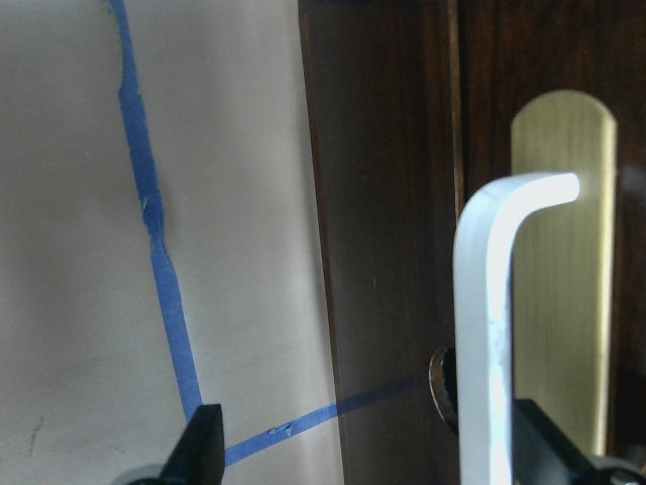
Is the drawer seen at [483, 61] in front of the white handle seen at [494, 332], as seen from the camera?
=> Nope
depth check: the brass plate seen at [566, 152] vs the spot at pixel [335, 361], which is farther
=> The spot at pixel [335, 361]
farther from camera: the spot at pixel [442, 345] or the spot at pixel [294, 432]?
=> The spot at pixel [294, 432]
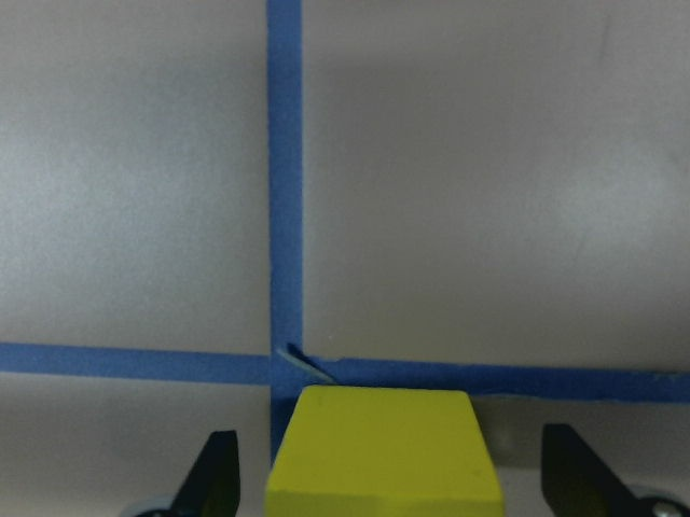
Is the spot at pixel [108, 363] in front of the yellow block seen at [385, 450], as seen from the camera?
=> Nope
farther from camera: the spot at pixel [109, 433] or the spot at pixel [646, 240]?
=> The spot at pixel [109, 433]
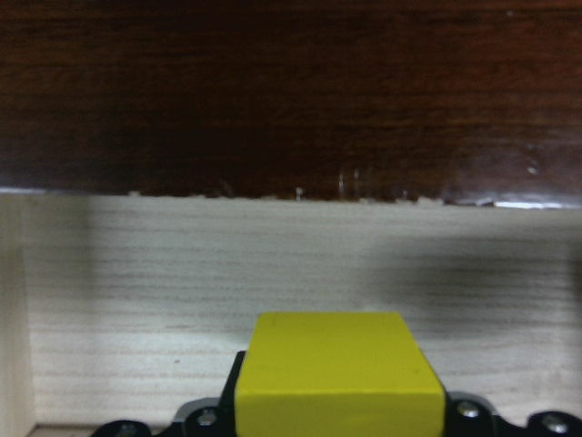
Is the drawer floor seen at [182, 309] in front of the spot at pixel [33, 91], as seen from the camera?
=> Nope
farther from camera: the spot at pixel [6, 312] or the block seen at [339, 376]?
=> The spot at pixel [6, 312]
